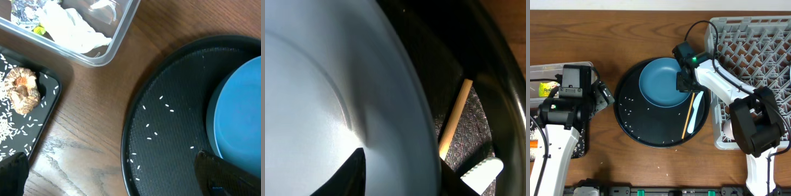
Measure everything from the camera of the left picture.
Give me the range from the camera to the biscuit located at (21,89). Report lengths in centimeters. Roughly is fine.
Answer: 24 centimeters
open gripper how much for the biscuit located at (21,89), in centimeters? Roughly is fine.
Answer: 4 centimeters
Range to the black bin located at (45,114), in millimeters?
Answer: 262 millimeters
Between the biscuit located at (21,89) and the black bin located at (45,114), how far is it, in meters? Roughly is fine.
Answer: 0.05 meters
